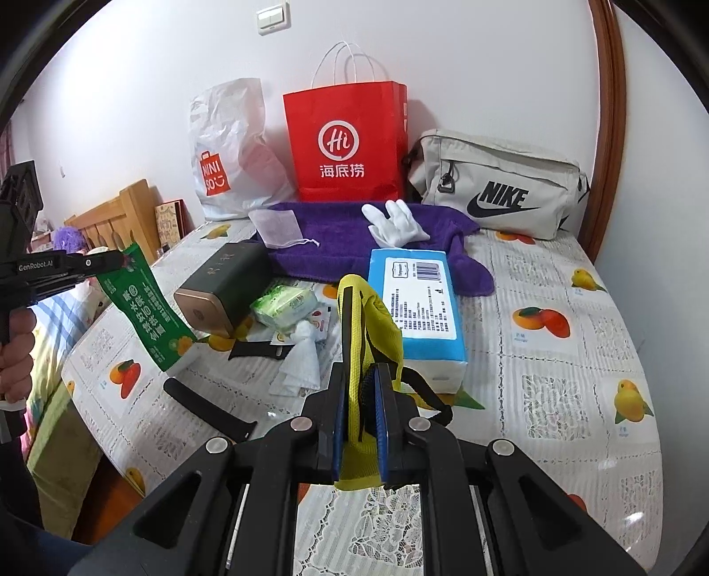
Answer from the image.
how much deeper in the frame is point (x=421, y=365) than point (x=361, y=415)
Reply in plain English.
Approximately 10.3 cm.
In this picture, how far from the camera is point (x=161, y=323)? Reply in plain English.
The depth is 21.6 cm.
How long would a straight line from point (x=485, y=431) to point (x=473, y=186) be? Reply in plain English.
I'd say 41.4 cm.
I need to know if point (x=385, y=186) is closer than 22 cm to the camera.
no
